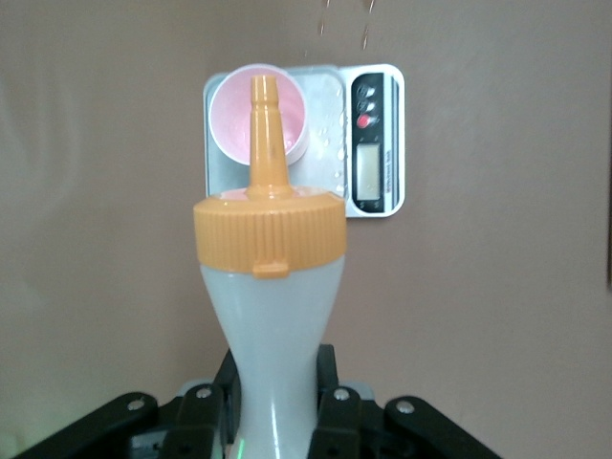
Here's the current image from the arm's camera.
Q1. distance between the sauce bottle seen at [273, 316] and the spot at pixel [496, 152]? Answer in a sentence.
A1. The 3D distance between the sauce bottle seen at [273, 316] and the spot at pixel [496, 152] comes to 347 millimetres.

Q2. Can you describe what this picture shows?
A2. A black robot gripper holds a whitish squeeze bottle with an orange nozzle cap over a plain brownish surface, where a pink cup sits on a small digital scale.

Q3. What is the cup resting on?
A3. A digital scale

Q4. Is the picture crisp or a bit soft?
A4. A bit soft and hazy

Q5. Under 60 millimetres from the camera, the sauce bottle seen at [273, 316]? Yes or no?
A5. no

